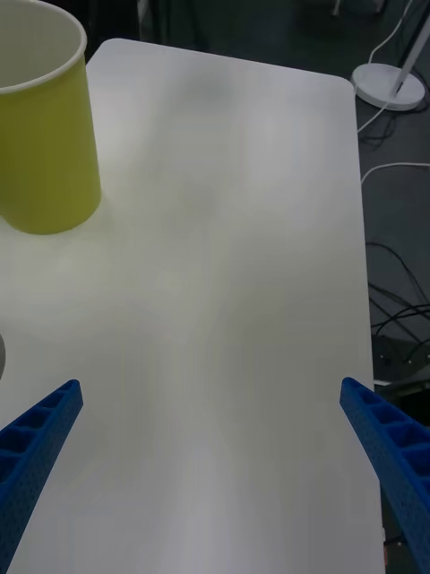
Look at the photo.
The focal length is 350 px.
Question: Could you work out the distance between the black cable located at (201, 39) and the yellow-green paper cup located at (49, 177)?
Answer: 115.3 cm

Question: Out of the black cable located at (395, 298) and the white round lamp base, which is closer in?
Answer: the black cable

